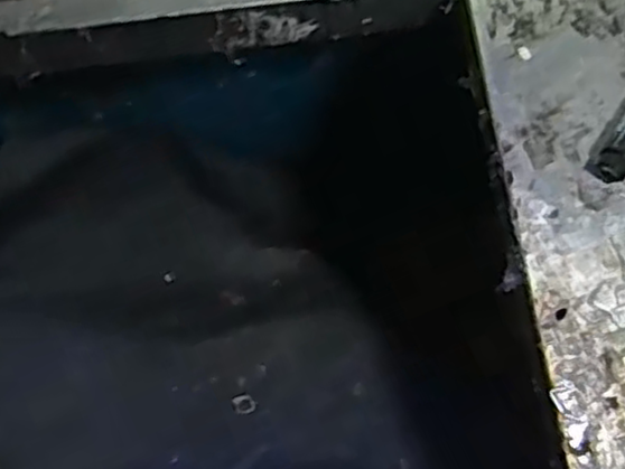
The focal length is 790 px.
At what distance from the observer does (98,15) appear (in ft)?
1.250

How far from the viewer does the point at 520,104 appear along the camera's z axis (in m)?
0.368

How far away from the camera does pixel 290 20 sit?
0.401 m

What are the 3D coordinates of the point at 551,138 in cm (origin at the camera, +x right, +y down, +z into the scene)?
(11.0, -4.4, 36.5)

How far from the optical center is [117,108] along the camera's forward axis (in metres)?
0.549

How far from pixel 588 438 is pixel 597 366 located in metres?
0.031

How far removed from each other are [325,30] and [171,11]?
3.19 inches

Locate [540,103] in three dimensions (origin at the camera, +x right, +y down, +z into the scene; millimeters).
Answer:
(105, -60, 368)

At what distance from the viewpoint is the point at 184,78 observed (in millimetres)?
553

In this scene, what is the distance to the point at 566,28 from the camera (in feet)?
1.241

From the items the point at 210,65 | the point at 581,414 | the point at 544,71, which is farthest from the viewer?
the point at 210,65

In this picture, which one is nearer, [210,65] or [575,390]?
[575,390]

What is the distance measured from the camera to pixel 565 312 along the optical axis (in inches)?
13.55

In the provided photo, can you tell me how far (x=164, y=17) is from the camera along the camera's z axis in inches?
15.10

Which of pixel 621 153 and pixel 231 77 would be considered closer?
pixel 621 153

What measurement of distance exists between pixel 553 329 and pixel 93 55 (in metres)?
0.259

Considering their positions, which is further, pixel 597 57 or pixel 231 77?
pixel 231 77

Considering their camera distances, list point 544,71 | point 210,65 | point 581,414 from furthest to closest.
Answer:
point 210,65
point 544,71
point 581,414

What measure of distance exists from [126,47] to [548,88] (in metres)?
0.207

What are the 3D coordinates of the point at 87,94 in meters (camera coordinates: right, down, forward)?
(-0.154, -0.096, 0.541)

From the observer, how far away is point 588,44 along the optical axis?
1.234 feet

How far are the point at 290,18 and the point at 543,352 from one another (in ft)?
0.668

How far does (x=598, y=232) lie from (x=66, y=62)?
0.271m
